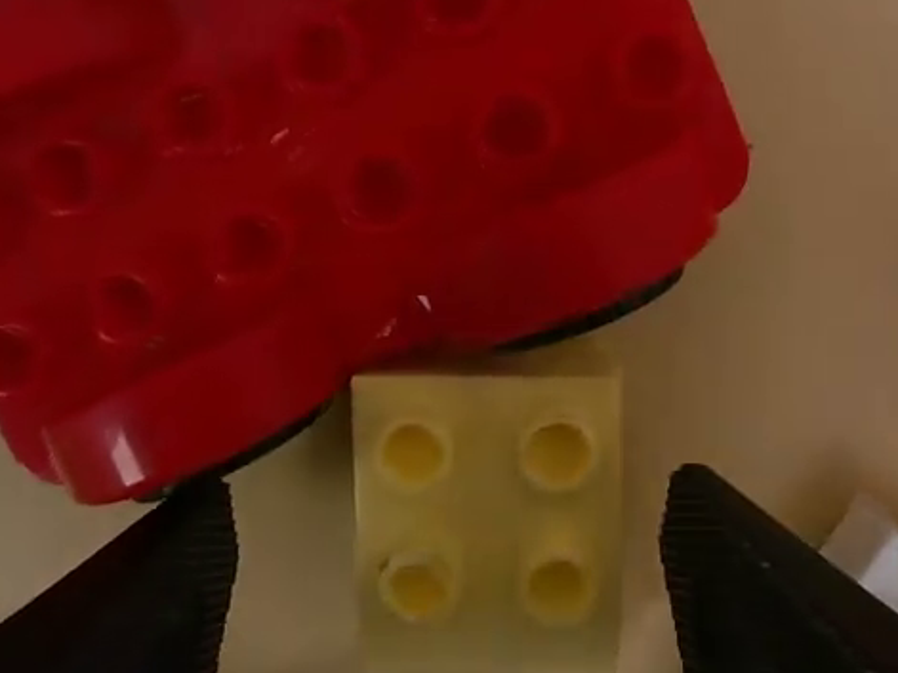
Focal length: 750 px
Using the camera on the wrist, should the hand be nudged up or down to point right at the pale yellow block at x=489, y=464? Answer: Up.
